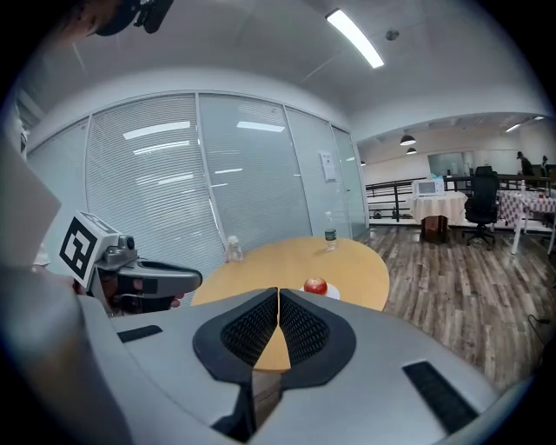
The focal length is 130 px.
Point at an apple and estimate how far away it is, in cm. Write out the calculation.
Position in the image: (314, 285)
Endpoints: (304, 286), (327, 286)
Apparent size = 327 - 304 = 23 px
Physical size ≈ 7.2 cm
Depth = focal length · physical size / apparent size = 130 · 7.2 / 23 = 40.7 cm
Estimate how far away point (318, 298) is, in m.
0.085
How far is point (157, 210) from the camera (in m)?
0.784
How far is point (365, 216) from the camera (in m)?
2.772
